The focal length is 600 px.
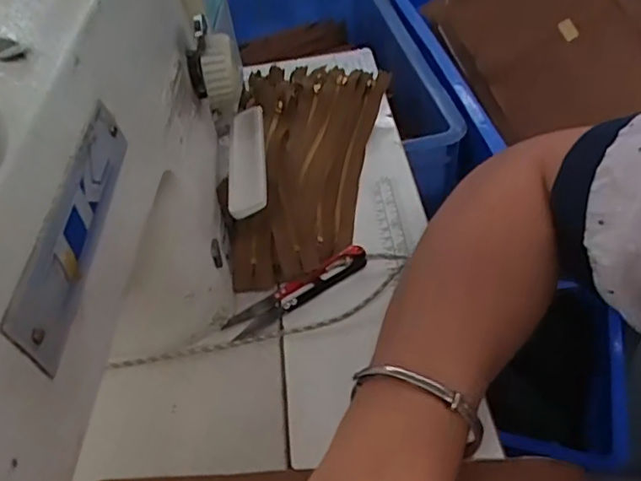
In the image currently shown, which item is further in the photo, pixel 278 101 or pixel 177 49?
pixel 278 101

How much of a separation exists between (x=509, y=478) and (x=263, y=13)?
814 mm

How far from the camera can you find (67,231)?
0.184m

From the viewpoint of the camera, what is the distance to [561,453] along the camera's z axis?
710 millimetres

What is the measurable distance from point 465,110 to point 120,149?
1.647ft

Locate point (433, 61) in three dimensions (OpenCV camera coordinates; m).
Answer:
(0.138, -0.218, 0.732)

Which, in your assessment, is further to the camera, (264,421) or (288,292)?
(288,292)

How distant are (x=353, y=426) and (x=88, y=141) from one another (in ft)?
0.513

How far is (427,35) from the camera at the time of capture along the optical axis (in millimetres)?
782

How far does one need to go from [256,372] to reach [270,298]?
56mm

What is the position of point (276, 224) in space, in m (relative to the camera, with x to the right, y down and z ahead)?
(-0.031, -0.011, 0.417)

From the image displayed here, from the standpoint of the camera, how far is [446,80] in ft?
2.296

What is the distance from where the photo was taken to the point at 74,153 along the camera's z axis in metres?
0.199

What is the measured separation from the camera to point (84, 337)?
183 millimetres

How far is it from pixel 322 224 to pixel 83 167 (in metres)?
0.245

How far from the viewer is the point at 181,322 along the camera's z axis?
1.202 ft

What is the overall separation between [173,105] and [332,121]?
0.660 ft

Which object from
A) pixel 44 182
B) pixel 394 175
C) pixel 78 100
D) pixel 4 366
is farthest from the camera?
pixel 394 175

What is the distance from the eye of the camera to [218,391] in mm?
358

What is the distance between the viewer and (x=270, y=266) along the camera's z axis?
0.408 meters

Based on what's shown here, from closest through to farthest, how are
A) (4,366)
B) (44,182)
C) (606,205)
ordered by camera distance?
(4,366) < (44,182) < (606,205)

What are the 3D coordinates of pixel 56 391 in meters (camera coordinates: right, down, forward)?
(-0.072, 0.041, 0.164)

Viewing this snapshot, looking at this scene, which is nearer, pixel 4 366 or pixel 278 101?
pixel 4 366
